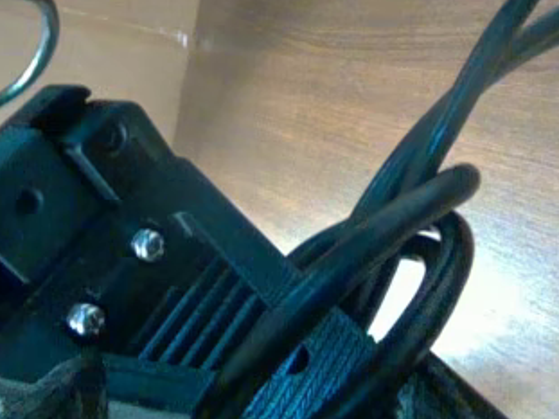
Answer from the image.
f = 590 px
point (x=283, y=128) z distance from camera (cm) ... 70.3
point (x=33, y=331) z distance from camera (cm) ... 12.4
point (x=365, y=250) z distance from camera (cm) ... 9.2
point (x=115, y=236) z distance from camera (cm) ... 13.4
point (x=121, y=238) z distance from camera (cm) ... 13.4
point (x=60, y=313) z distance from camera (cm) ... 12.5
